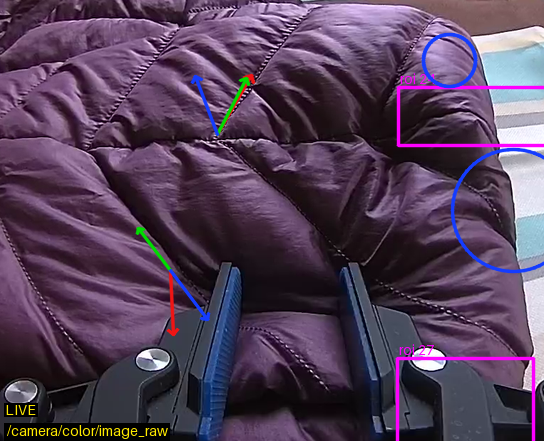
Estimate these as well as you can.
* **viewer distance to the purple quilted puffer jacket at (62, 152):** 13.7 cm
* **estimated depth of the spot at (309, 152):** 13.6 cm
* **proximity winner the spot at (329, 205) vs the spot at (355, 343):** The spot at (355, 343)
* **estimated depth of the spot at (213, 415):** 7.7 cm
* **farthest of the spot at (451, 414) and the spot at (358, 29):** The spot at (358, 29)
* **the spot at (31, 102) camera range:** 15.7 cm
